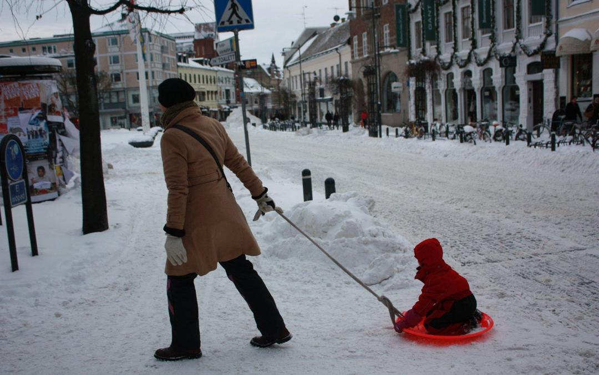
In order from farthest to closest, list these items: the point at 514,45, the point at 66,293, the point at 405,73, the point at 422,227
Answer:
1. the point at 405,73
2. the point at 514,45
3. the point at 422,227
4. the point at 66,293

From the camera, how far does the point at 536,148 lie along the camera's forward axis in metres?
17.2

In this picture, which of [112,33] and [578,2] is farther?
[578,2]

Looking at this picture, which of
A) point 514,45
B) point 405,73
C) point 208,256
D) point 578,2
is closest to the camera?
point 208,256

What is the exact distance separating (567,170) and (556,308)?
9929 mm

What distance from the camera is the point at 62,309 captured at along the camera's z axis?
17.3 ft

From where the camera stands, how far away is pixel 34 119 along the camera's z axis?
1048cm

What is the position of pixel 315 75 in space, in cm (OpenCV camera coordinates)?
(184, -1263, 6425)

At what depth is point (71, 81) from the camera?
191 feet

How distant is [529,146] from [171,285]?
1610 centimetres

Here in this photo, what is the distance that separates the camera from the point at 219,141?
404 cm

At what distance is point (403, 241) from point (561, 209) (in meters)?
3.76

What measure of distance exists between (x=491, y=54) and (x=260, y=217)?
24.7m

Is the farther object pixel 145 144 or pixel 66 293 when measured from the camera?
pixel 145 144

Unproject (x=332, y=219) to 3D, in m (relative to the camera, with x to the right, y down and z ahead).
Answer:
(0.39, 0.37, 6.66)

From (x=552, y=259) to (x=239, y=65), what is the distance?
25.5 feet

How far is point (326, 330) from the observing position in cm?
448

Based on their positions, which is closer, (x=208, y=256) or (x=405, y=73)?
(x=208, y=256)

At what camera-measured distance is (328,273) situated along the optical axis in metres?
6.05

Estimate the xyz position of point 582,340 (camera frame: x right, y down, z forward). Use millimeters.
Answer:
(1979, 1070, 3984)

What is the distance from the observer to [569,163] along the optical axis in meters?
14.0

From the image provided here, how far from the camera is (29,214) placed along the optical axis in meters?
6.61

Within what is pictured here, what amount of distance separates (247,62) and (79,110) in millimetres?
4806
